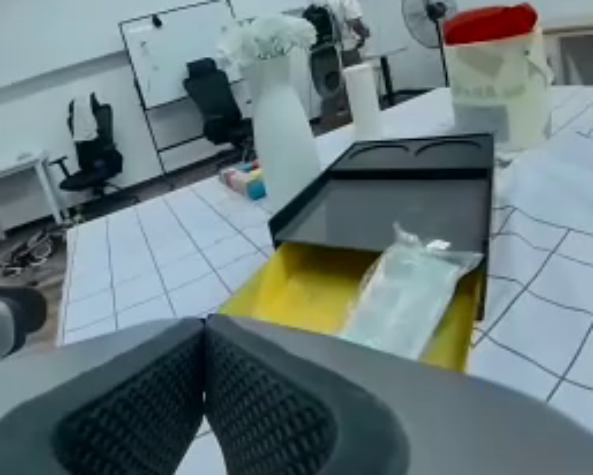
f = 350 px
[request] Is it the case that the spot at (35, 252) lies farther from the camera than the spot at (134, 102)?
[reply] no
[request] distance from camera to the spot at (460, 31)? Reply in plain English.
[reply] 0.52 metres, roughly.
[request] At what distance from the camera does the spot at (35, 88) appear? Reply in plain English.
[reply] I'd say 2.45 metres.
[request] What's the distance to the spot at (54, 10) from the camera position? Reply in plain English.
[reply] About 2.25 metres.
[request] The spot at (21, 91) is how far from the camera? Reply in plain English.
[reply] Roughly 2.39 metres from the viewpoint.
